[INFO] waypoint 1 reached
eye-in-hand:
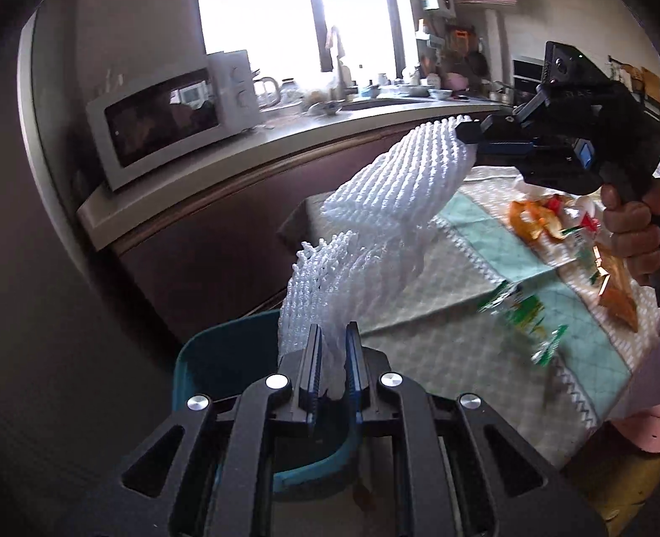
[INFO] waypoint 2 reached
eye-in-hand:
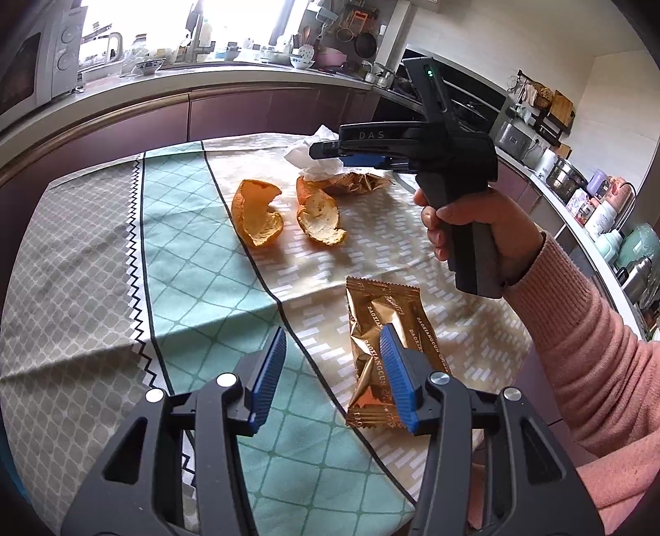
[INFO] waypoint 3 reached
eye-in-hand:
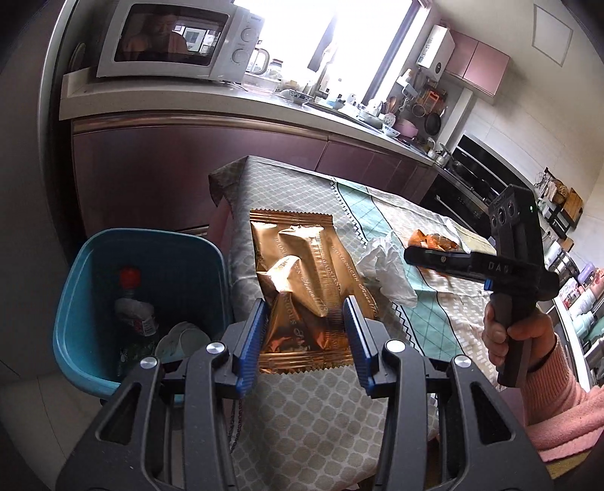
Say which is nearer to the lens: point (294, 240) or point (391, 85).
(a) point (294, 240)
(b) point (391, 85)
(a) point (294, 240)

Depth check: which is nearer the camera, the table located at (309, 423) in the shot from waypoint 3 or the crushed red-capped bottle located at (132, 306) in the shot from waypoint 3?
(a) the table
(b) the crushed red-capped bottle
(a) the table

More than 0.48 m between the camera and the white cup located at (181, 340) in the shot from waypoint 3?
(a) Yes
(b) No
(b) No

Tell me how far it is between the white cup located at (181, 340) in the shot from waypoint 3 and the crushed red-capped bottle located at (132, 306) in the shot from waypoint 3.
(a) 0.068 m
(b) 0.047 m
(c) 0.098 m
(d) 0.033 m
(c) 0.098 m

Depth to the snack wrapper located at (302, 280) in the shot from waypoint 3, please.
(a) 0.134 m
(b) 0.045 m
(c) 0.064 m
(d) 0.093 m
(a) 0.134 m

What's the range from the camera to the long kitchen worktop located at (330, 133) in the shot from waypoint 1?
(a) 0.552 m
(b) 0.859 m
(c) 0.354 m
(a) 0.552 m

